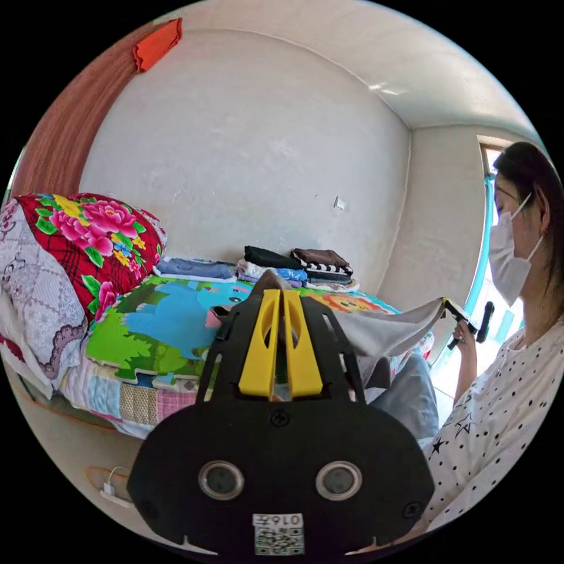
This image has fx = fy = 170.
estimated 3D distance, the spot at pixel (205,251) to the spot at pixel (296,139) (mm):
1026
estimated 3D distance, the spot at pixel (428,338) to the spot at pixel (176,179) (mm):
1635
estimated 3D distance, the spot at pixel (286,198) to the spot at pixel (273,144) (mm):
410
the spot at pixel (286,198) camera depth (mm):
1067
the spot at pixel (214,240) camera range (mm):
986
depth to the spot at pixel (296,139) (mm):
913
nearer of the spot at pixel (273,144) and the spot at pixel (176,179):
spot at pixel (176,179)
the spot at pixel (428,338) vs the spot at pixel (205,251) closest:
spot at pixel (428,338)
